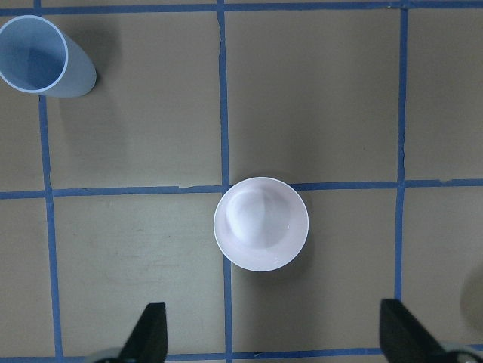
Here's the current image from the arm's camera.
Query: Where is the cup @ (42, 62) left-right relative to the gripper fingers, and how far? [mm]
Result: left 268 mm
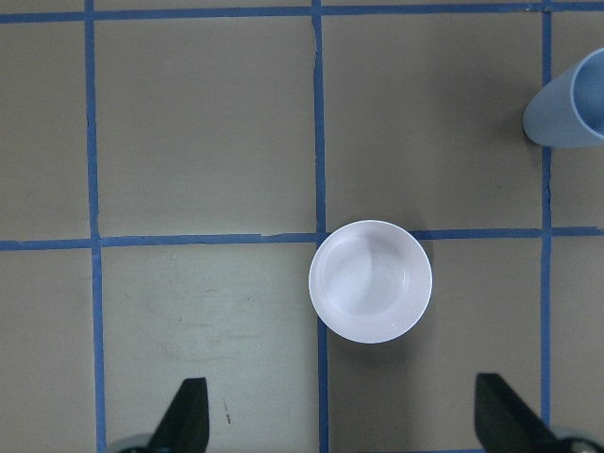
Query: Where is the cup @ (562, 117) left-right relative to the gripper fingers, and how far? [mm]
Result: right 211 mm
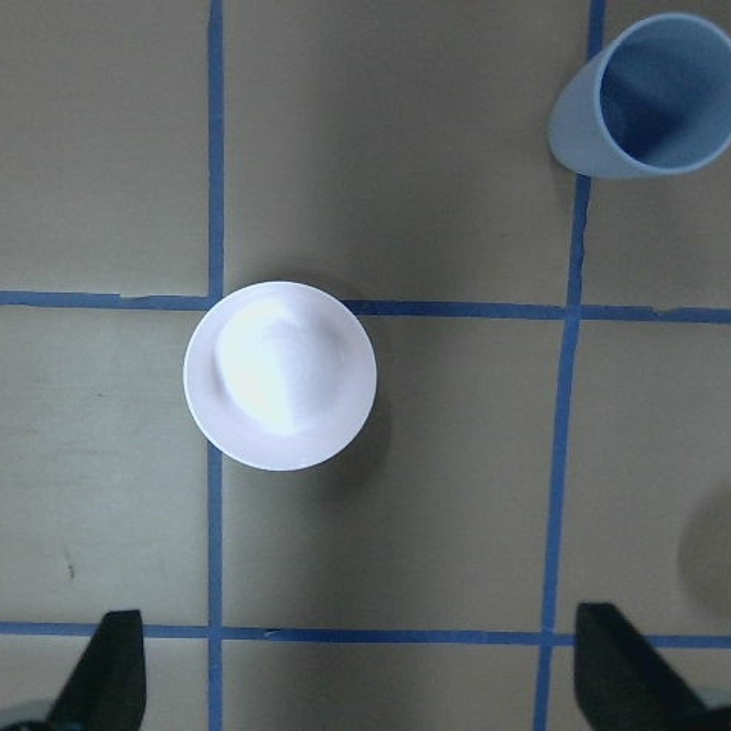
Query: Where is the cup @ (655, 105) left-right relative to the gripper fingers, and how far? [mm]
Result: right 201 mm
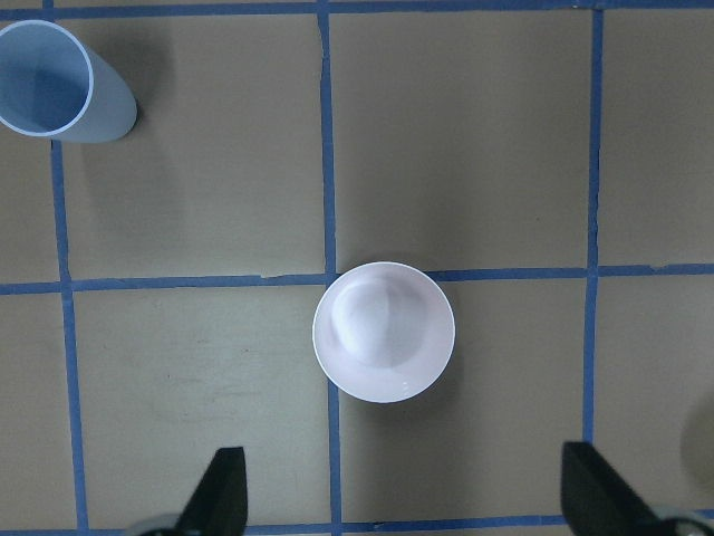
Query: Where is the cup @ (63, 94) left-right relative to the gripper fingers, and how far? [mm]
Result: left 269 mm
